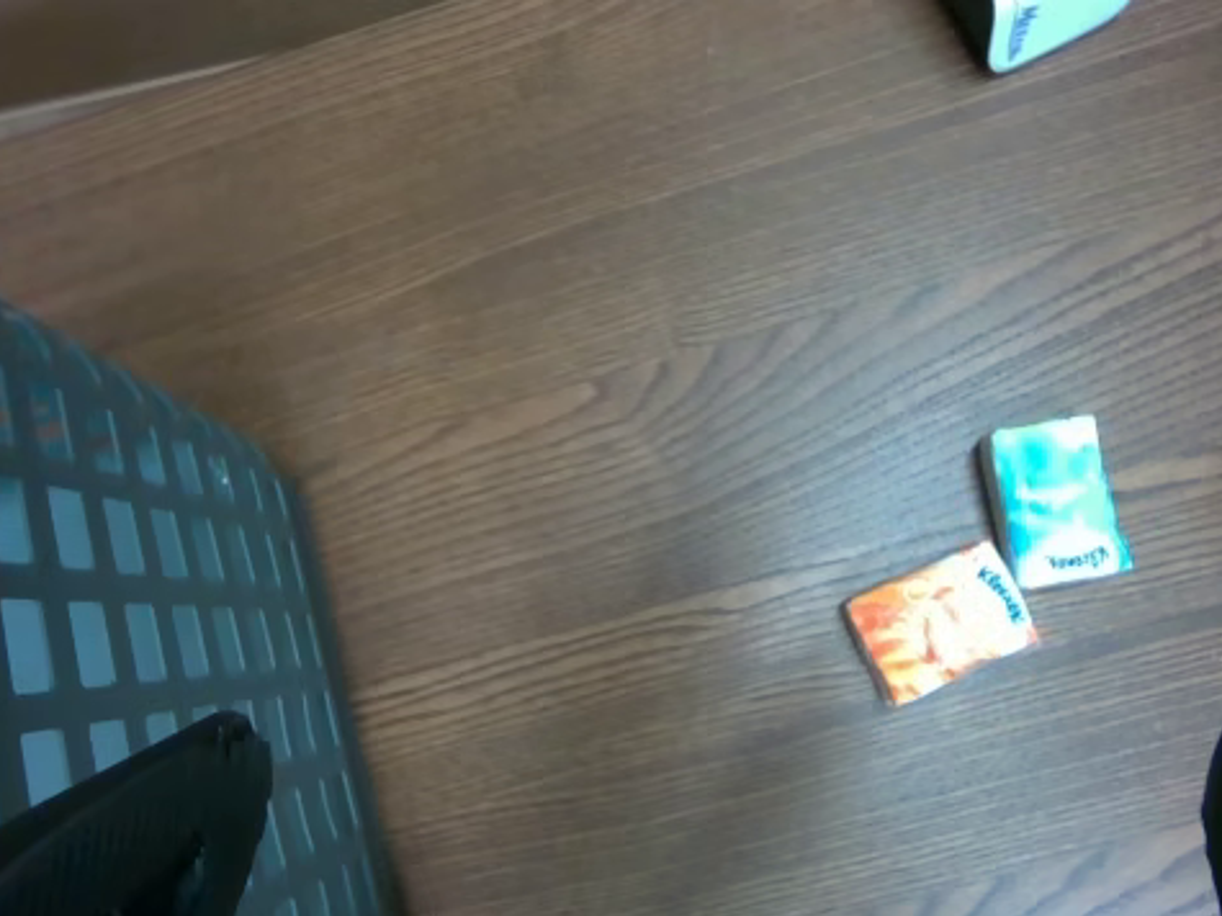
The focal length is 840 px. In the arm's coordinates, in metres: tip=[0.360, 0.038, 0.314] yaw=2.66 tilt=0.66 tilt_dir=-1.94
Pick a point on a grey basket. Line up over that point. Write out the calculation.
Grey basket: at (104, 595)
Spot straight below the gripper: (763, 662)
Offset right in the picture ≈ -0.197 m
Offset up in the picture ≈ 0.023 m
Picture right, in the arm's axes = (cos(yaw), sin(yaw)) = (cos(2.66), sin(2.66)) = (-0.886, 0.463)
Picture up, in the arm's axes = (-sin(yaw), cos(yaw)) = (-0.463, -0.886)
Move = offset right × picture right + offset up × picture up = -0.197 × (-0.886, 0.463) + 0.023 × (-0.463, -0.886) = (0.164, -0.112) m
New position = tip + move = (0.360, 0.038) + (0.164, -0.112) = (0.524, -0.074) m
Distance to move = √(0.164² + (-0.112)²) = 0.199 m
Lined up to begin with (within 0.02 m)? 0.199 ≥ 0.02, so no
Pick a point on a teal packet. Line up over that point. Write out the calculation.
Teal packet: at (1043, 459)
Spot straight below the gripper: (763, 662)
Offset right in the picture ≈ 0.129 m
Offset up in the picture ≈ 0.094 m
Picture right, in the arm's axes = (cos(yaw), sin(yaw)) = (cos(2.66), sin(2.66)) = (-0.886, 0.463)
Picture up, in the arm's axes = (-sin(yaw), cos(yaw)) = (-0.463, -0.886)
Move = offset right × picture right + offset up × picture up = 0.129 × (-0.886, 0.463) + 0.094 × (-0.463, -0.886) = (-0.158, -0.024) m
New position = tip + move = (0.360, 0.038) + (-0.158, -0.024) = (0.202, 0.014) m
Distance to move = √((-0.158)² + (-0.024)²) = 0.160 m
Lined up to begin with (within 0.02 m)? 0.160 ≥ 0.02, so no
